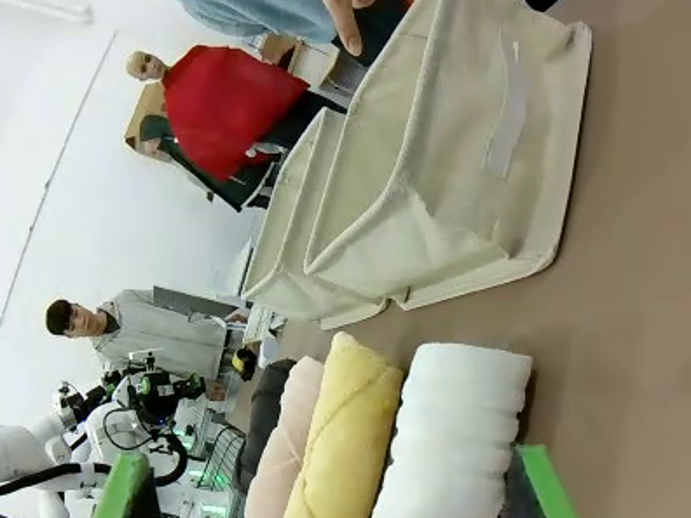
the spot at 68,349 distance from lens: 459.2 centimeters
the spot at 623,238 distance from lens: 36.1 centimeters
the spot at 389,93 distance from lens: 67.6 centimeters
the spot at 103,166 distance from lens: 478.3 centimeters
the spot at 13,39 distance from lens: 446.8 centimeters
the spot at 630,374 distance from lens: 31.6 centimeters
